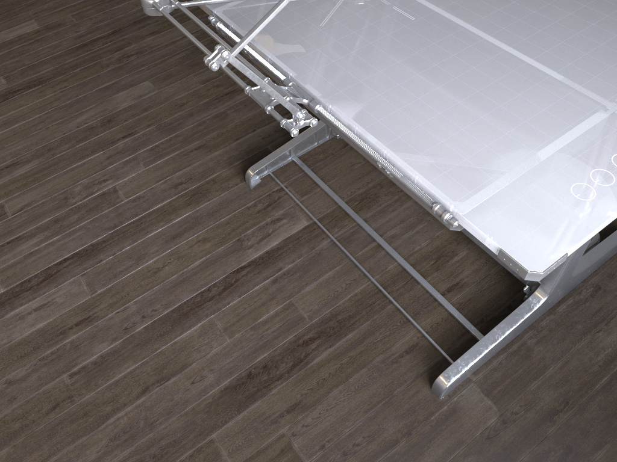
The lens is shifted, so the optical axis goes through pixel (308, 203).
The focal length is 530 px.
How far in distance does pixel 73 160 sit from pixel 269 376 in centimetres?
131

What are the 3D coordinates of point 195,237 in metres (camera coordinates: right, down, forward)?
(-0.41, 0.13, 1.95)

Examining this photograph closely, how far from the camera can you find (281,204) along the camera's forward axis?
202cm

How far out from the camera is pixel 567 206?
94cm

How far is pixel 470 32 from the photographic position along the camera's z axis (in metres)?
1.30

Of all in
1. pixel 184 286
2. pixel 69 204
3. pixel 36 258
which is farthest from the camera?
pixel 69 204

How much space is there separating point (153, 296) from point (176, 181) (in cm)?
52

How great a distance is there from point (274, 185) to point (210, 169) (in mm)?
286

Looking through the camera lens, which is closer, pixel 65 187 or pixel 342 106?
pixel 342 106

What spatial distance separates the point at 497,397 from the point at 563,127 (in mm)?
824

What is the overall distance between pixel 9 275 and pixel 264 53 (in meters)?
1.30

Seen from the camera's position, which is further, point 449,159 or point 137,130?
point 137,130

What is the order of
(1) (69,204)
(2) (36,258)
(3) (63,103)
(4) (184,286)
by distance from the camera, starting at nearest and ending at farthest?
(4) (184,286), (2) (36,258), (1) (69,204), (3) (63,103)

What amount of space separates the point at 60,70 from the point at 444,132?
2.30 meters

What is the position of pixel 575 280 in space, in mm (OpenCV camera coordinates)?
(809, 233, 1618)

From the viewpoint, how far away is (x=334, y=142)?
221cm

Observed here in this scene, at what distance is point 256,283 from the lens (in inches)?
71.1

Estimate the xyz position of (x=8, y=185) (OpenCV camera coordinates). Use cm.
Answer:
(-124, -7, 220)

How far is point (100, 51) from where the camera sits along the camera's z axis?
9.13 feet

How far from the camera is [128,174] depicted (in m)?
2.19

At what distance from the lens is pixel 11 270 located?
193 centimetres

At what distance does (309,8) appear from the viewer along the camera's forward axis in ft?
4.67

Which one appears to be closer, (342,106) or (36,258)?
(342,106)
